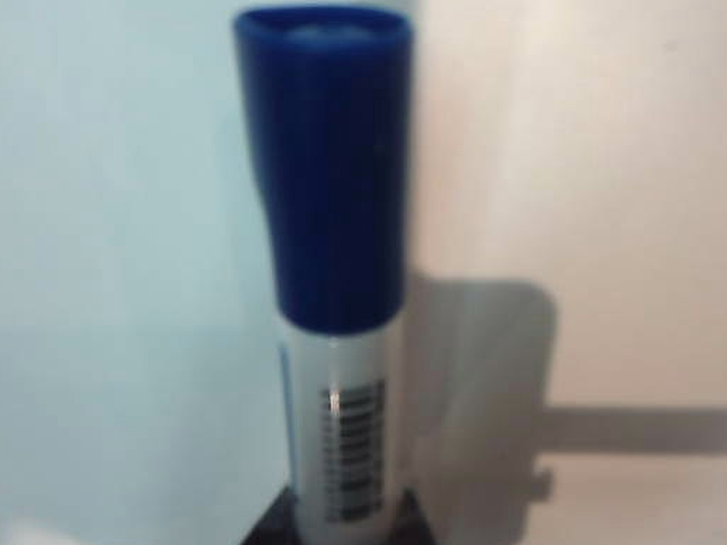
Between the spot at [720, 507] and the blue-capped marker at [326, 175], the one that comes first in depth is the blue-capped marker at [326, 175].
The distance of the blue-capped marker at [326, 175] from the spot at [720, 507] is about 4.0 inches.
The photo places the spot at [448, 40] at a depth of 3.0 inches.
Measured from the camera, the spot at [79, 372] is 4.4 inches away.
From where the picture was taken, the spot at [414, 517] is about 3.5 inches away.
